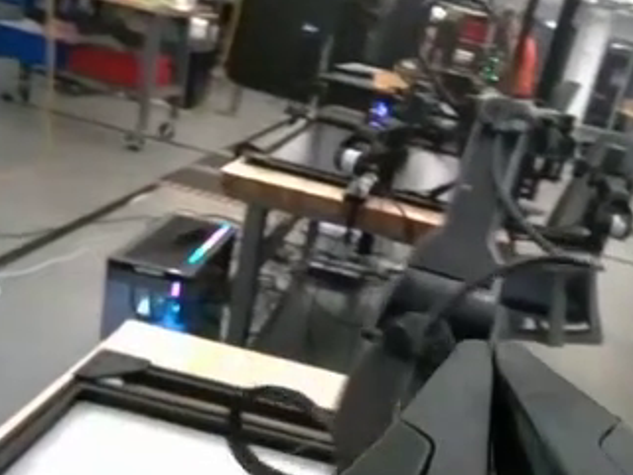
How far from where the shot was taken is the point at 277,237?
2.052m

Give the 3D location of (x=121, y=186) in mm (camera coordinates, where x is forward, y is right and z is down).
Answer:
(4237, -1173, -311)

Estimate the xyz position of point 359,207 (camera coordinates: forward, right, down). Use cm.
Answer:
(172.2, 12.1, -7.8)

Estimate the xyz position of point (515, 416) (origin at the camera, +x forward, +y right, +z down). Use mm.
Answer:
(79, 26, 23)

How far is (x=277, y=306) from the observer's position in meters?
2.571

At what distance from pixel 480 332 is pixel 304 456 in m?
0.380

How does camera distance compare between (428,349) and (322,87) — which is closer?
(428,349)

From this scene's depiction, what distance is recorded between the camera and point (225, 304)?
2.085 m

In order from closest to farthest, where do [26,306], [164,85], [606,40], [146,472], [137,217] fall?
[146,472] < [26,306] < [137,217] < [606,40] < [164,85]

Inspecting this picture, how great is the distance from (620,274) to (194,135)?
3.620m

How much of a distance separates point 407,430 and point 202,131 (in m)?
5.915

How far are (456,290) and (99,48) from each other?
5.290 meters

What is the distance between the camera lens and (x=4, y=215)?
3.487m

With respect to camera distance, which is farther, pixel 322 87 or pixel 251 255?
pixel 322 87

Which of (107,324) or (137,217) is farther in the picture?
(137,217)

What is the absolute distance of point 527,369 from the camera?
0.287 ft

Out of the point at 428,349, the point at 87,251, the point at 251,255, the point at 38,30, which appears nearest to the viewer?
the point at 428,349

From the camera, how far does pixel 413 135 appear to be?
6.080 feet

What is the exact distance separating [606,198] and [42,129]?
4376 mm

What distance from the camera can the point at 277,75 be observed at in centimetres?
499.3

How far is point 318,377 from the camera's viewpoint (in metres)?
0.838

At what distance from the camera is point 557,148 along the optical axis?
20.95 inches

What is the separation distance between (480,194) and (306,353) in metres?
1.938
